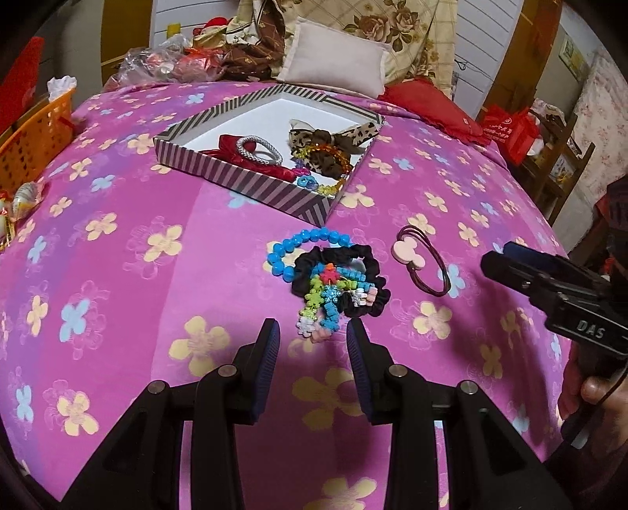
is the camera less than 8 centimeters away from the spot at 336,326 no
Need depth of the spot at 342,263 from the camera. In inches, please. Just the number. 7.2
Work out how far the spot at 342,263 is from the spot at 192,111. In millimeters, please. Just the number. 418
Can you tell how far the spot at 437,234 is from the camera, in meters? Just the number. 0.255
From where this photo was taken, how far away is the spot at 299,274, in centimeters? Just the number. 16.5
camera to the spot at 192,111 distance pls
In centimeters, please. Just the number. 34.9
